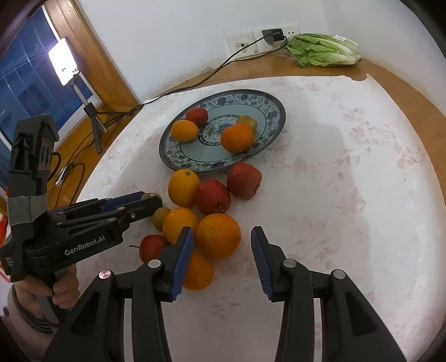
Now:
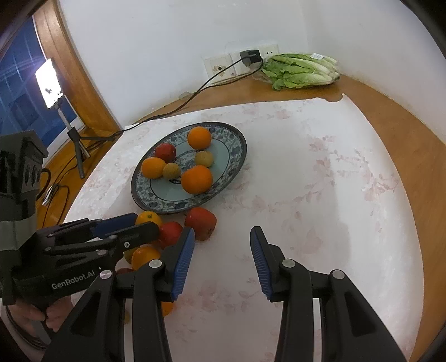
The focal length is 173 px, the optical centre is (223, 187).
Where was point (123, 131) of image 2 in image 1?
[143, 105]
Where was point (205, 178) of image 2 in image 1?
[247, 136]
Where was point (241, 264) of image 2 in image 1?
[289, 224]
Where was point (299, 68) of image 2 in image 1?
[323, 48]
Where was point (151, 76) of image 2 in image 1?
[172, 51]
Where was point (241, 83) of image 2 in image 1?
[264, 59]
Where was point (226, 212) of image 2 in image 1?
[268, 172]
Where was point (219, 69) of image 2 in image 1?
[242, 45]
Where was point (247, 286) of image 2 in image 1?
[296, 248]
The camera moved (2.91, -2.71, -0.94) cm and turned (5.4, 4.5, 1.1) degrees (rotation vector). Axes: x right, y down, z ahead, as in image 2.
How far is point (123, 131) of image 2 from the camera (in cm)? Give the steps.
Same point in image 1: (143, 105)
Lens distortion: too large to triangulate
Depth by eye ≈ 44.4 cm
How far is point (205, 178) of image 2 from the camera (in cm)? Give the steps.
Same point in image 1: (247, 136)
Lens distortion: small
Corrected for the turn = (247, 136) rotated by (-5.4, -4.5, -1.1) degrees = (232, 153)
Shift in x = 232 − 205 = 27 px
Pixels from centre = 232 − 223 = 9 px
Depth = (focal length × move right − pixels from centre × move ahead) / shift = (173 × 2.91 − 9 × (-0.94)) / 27 = (503.43 − (-8.46)) / 27 = 511.89 / 27 = 19.0 cm
